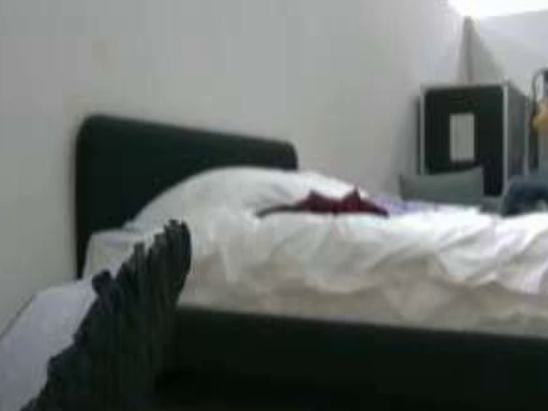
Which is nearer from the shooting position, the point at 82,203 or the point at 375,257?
the point at 375,257

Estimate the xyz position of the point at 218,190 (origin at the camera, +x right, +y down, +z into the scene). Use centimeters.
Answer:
(-19.7, -4.3, 239.8)

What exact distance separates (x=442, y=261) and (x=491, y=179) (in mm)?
3849

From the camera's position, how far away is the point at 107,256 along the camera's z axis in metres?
2.255

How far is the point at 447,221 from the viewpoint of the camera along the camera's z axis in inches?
65.91

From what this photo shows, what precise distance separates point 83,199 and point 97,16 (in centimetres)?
53.0

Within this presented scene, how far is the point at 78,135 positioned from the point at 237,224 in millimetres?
729

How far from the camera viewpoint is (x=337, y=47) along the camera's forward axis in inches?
165.78

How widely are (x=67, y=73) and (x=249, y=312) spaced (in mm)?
994

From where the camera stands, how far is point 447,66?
642.2 cm

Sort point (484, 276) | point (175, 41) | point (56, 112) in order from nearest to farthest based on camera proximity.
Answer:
point (484, 276) → point (56, 112) → point (175, 41)

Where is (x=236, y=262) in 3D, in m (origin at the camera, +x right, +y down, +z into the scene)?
(-0.106, 0.135, 1.964)

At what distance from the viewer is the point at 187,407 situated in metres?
2.393

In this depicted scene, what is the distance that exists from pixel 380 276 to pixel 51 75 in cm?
134.1

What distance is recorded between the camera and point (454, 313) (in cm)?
157.5

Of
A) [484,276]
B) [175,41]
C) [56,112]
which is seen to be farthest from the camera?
[175,41]

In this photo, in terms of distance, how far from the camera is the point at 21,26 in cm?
224.1

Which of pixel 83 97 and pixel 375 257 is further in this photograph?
pixel 83 97

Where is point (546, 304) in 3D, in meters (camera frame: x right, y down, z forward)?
(0.686, 0.186, 1.427)

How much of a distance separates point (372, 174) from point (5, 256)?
9.834ft

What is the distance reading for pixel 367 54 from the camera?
4.629 metres

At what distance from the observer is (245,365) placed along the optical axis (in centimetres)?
199.1
